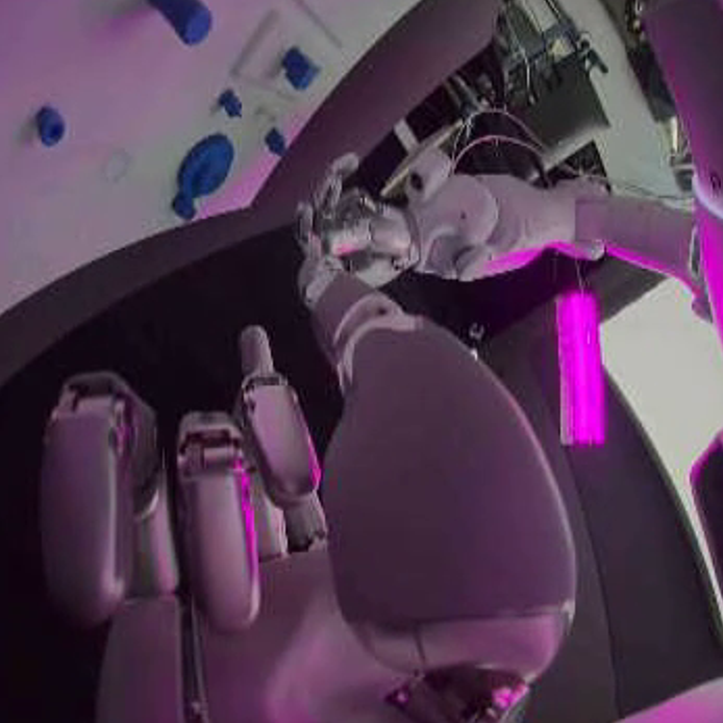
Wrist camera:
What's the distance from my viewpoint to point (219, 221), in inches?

Roughly 14.4in.

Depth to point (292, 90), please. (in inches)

Roughly 9.0in.

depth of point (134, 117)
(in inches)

Roughly 4.6in.

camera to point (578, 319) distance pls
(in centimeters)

Roughly 67.5cm.

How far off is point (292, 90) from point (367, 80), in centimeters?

Roughly 16.7cm.

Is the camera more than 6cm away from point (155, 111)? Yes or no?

Yes.

